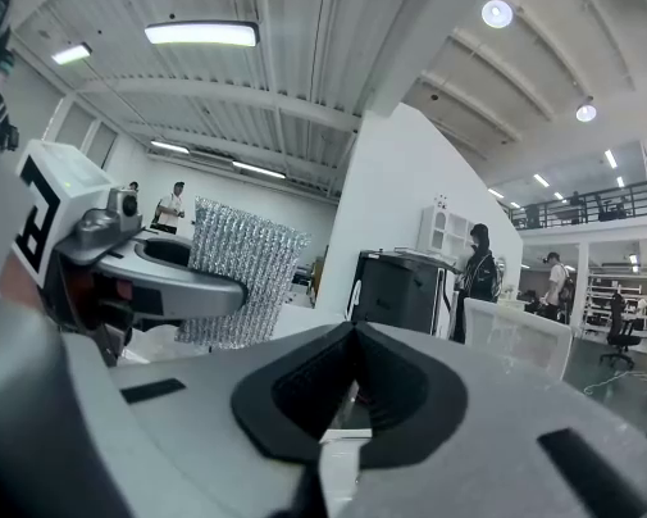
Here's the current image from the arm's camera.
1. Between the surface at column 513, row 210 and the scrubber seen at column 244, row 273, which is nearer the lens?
The scrubber seen at column 244, row 273
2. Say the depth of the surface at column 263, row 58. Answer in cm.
133.3 cm
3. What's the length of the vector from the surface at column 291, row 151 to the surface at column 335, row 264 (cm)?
297.9 cm
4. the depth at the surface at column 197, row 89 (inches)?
66.6 in
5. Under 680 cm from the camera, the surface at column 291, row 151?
Yep
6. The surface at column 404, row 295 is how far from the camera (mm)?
1172 mm
